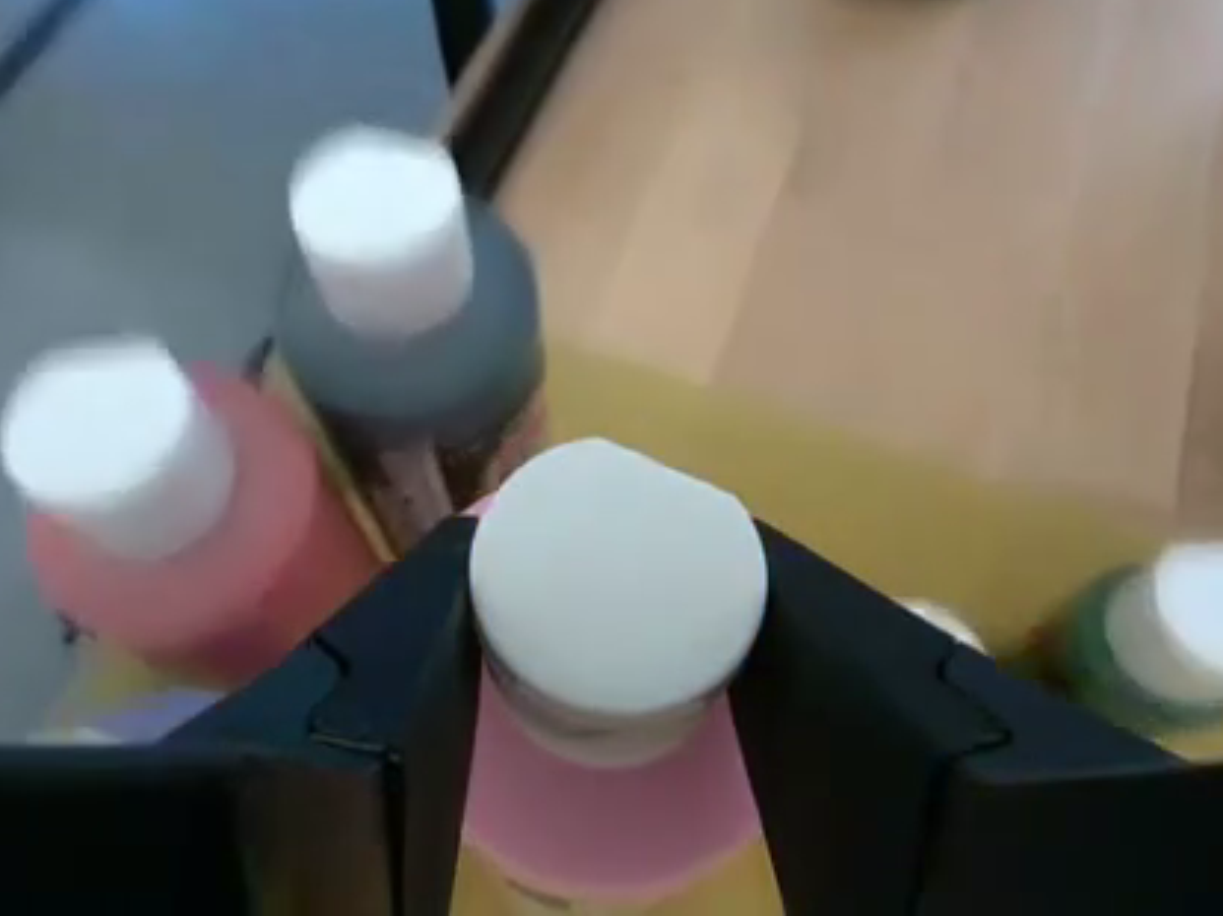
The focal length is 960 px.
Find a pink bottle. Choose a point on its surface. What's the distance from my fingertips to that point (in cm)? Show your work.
Where the fingertips would meet: pixel (596, 560), depth ≈ 11.0 cm
Pink bottle: pixel (193, 536), depth ≈ 14.7 cm
Ahead = object depth - fingertip depth = 14.7 - 11.0 = 3.7 cm
Right of the fingertips ≈ -5.9 cm
Down from the fingertips ≈ 0.3 cm
Straight-line distance = √(ahead² + right² + down²) = √(3.7² + (-5.9)² + 0.3²) = 7.0 cm
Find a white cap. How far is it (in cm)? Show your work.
Pixel: (376, 202)
Edges: (365, 128), (395, 339)
Apparent size = √((395 - 365)² + (339 - 128)²) = 213 px
Real size ≈ 3.4 cm
Depth = focal length · real size / apparent size = 960 · 3.4 / 213 = 15.3 cm
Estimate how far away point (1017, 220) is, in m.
0.34
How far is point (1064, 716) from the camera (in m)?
0.06
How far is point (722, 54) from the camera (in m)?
0.39
